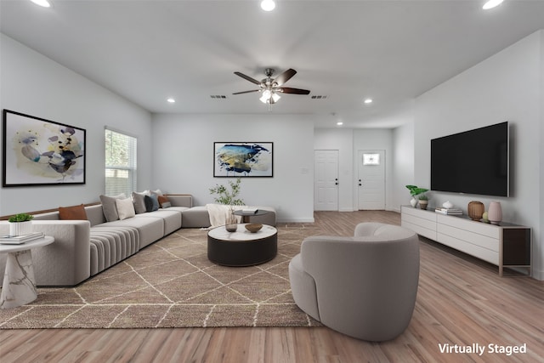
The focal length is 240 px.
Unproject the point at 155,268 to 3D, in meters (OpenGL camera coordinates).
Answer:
(-1.47, -1.09, -3.03)

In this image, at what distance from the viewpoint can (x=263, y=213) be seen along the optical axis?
434cm

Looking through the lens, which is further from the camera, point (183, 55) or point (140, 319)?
point (183, 55)

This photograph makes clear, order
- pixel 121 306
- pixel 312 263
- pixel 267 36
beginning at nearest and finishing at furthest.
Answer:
pixel 312 263, pixel 121 306, pixel 267 36

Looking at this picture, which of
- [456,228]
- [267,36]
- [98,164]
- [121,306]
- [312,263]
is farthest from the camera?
[98,164]

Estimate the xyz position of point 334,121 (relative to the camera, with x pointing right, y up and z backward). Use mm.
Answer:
(1860, 1771, -7152)

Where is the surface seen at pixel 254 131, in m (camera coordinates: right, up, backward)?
(-0.45, 1.28, -6.15)

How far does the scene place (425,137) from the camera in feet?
15.2

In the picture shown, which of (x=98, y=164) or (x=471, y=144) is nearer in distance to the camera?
(x=471, y=144)

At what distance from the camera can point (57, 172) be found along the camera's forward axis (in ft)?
11.3

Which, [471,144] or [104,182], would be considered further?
[104,182]

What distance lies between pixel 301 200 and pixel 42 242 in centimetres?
488

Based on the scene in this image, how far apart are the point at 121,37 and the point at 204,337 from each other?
3.27 meters

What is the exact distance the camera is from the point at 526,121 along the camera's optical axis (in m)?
2.85

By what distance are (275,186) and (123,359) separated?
191 inches

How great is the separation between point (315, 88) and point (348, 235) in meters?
2.89

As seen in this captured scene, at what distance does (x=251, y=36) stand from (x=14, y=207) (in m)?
3.48

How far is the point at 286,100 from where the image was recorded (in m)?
5.04

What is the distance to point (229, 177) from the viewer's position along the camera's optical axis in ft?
20.2

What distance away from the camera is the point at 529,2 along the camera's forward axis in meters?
2.24

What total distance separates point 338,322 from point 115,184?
4.90m

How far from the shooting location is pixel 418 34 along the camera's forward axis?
272 cm

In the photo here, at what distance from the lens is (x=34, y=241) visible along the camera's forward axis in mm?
2230
